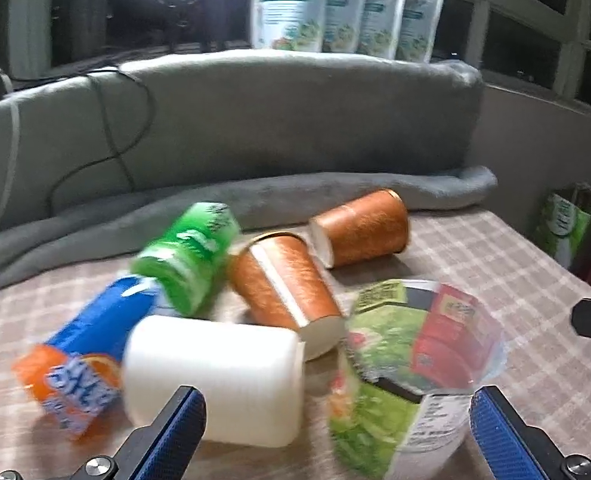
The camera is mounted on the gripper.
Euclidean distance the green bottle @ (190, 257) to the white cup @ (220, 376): 13.0 centimeters
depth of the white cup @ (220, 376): 17.3 centimeters
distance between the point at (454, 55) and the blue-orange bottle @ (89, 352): 155.1 centimeters
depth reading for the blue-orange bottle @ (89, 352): 19.5 centimeters
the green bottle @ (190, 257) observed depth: 28.3 centimeters
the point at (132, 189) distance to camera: 39.4 centimeters
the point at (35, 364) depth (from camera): 17.3 centimeters
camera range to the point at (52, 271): 34.7 centimeters
